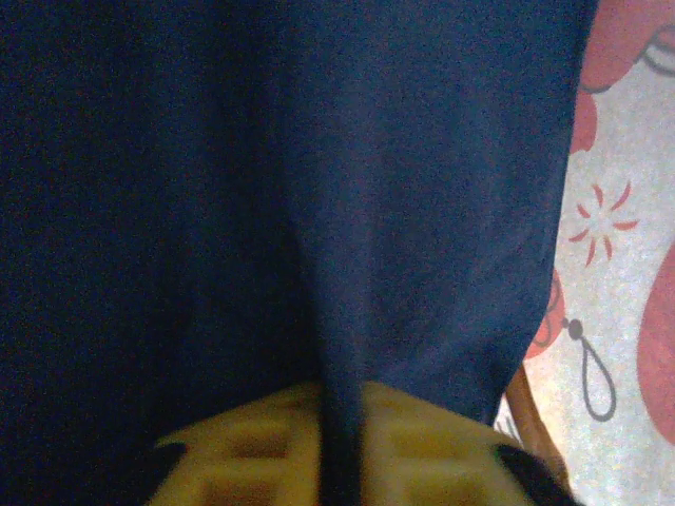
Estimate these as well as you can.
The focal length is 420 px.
[INFO] depth at pixel x=514, y=154: 10 cm
[INFO] pixel x=573, y=80 depth value: 10 cm
[INFO] estimated depth of pixel x=526, y=137: 10 cm
